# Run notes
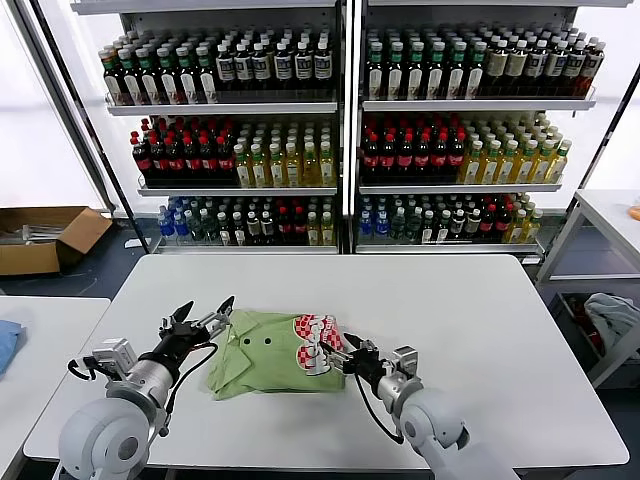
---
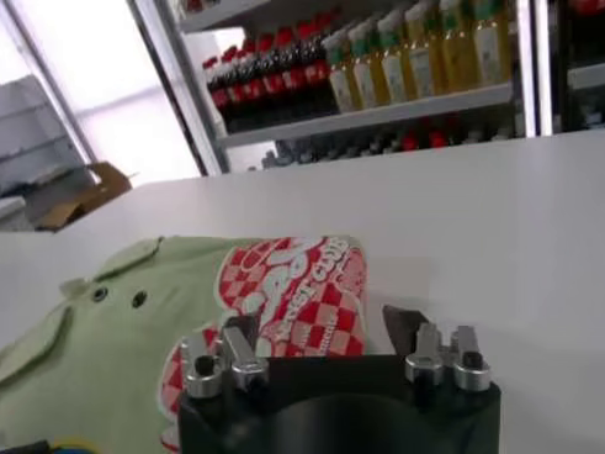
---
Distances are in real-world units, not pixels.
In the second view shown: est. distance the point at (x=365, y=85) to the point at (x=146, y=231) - 69.9 centimeters.
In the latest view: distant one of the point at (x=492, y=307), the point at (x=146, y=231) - The point at (x=146, y=231).
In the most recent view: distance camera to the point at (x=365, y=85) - 103.0 centimeters.
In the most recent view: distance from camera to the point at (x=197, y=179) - 69.7 centimeters.
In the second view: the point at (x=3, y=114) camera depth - 272.2 centimeters.
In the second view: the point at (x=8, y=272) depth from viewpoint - 60.8 centimeters.
